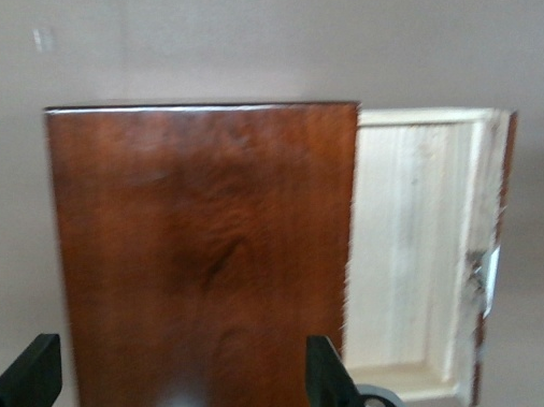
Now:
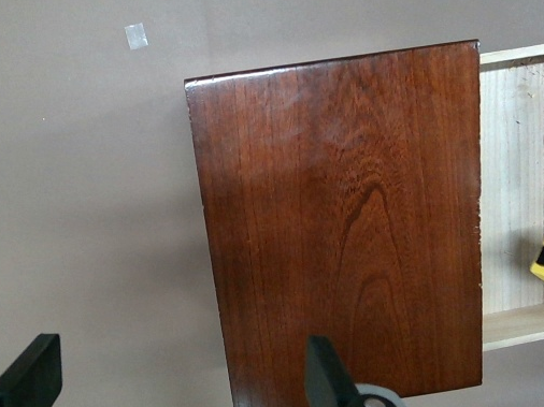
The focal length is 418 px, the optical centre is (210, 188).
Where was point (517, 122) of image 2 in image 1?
[414, 181]
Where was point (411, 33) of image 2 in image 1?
[334, 72]
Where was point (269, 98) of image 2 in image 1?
[133, 137]
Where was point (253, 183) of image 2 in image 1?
[111, 222]
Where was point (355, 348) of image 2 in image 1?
[210, 397]
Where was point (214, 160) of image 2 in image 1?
[71, 195]
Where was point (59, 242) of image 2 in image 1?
out of view
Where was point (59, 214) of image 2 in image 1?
out of view
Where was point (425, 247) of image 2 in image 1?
[288, 305]
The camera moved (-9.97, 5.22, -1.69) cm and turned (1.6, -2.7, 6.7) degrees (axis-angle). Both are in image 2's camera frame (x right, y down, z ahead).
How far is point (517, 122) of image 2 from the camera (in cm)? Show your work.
Same point in image 1: (414, 181)
Lens distortion: small
Without the rotation = (414, 181) rotated by (-1.6, 2.7, -6.7) degrees = (437, 167)
Shift in x = 437 − 517 = -80 px
Pixels from centre = 437 − 210 = 227 px
Depth = (focal length × move right − pixels from centre × move ahead) / shift = (418 × (-9.97) − 227 × (-1.69)) / (-80) = (-4167.46 − (-383.63)) / (-80) = -3783.83 / (-80) = 47.3 cm
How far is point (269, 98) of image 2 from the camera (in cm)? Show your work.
Same point in image 1: (133, 137)
Lens distortion: small
Without the rotation = (133, 137) rotated by (-1.6, 2.7, -6.7) degrees = (149, 157)
Shift in x = 149 − 269 = -120 px
Pixels from centre = 149 − 210 = -61 px
Depth = (focal length × move right − pixels from centre × move ahead) / shift = (418 × (-9.97) − (-61) × (-1.69)) / (-120) = (-4167.46 − 103.09) / (-120) = -4270.55 / (-120) = 35.6 cm
